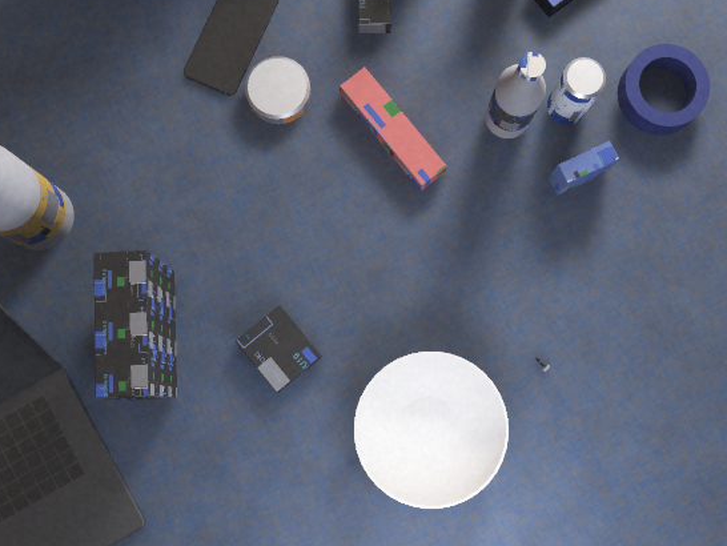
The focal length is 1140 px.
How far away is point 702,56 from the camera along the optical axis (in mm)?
1520

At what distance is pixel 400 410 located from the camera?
4.780ft

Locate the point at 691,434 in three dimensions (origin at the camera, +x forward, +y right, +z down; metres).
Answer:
(1.457, 0.423, 0.208)

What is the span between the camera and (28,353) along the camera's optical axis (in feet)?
4.605

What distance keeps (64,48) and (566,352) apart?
777 millimetres

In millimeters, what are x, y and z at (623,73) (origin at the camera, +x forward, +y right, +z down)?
(1495, 348, -266)

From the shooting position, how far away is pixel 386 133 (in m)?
1.469

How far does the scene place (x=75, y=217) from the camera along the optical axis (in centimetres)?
149.3

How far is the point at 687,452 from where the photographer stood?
1.455 metres

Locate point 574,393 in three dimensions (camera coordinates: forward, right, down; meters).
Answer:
(1.464, 0.273, 0.156)

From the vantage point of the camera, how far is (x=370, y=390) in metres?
1.416

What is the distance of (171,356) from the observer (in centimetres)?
142.9

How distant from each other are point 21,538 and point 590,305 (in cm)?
77.2

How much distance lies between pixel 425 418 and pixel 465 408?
0.173 ft

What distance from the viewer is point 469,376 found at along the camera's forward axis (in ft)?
4.690
